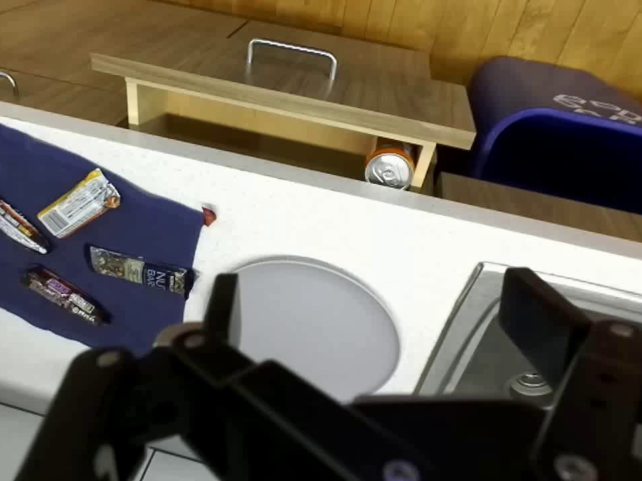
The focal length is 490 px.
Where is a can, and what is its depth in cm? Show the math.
Location: (389, 169)
Opposite edges: (367, 157), (414, 168)
Apparent size = sqrt((414 - 367)^2 + (168 - 157)^2) = 48 px
Real size: about 5.4 cm
Distance = focal length * real size / apparent size = 490 * 5.4 / 48 = 55.1 cm
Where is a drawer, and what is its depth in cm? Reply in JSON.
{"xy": [62, 97], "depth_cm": 70.2}
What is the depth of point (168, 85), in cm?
55.1
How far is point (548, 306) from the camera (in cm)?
13.2
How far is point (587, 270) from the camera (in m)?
0.516
